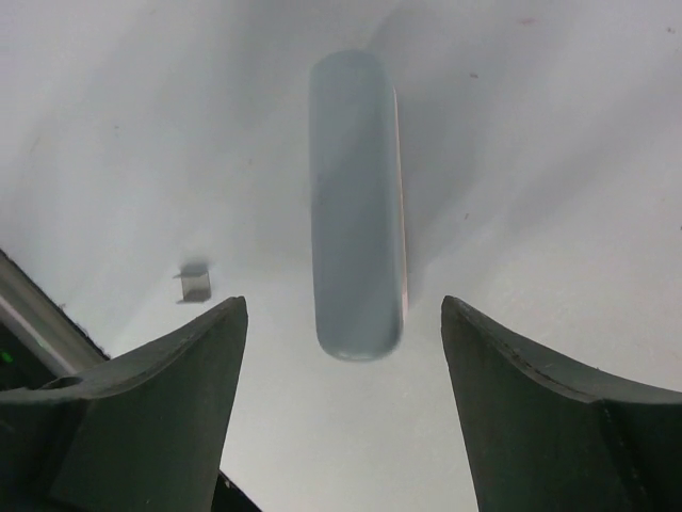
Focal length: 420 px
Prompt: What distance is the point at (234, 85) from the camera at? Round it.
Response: Approximately 18cm.

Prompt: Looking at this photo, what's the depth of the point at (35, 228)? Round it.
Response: Roughly 21cm.

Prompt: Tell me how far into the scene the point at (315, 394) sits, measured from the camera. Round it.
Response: The camera is 20cm from the point at (315, 394).

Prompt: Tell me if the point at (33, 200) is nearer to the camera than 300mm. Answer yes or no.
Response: Yes.

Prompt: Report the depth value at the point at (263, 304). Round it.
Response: Depth: 19cm.

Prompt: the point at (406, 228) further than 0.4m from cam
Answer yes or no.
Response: No.

